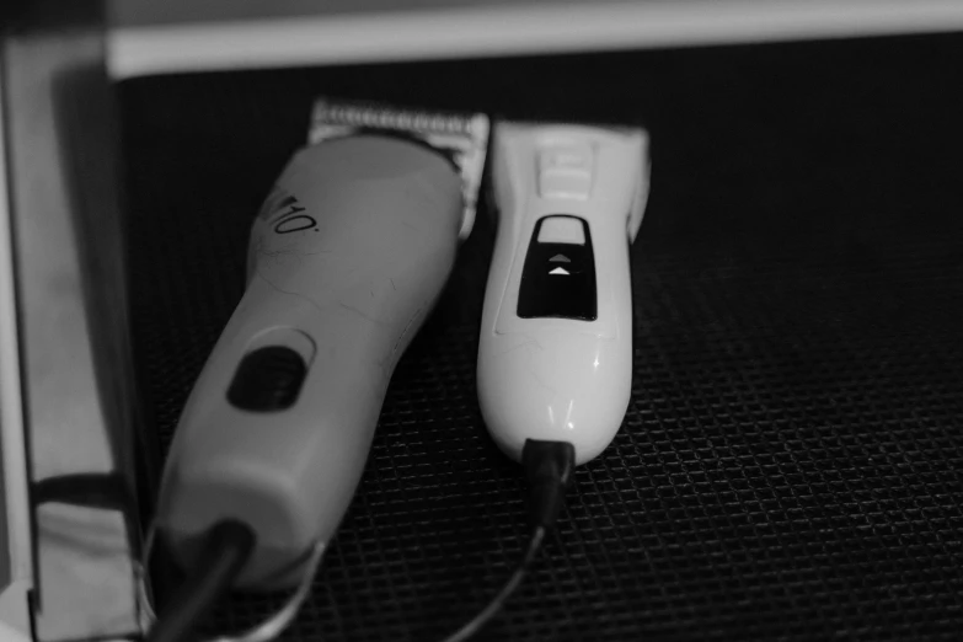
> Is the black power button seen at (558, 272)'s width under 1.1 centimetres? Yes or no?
No.
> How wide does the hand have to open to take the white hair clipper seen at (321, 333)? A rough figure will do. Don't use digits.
Five centimetres.
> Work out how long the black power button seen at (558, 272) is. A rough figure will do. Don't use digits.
Three centimetres.
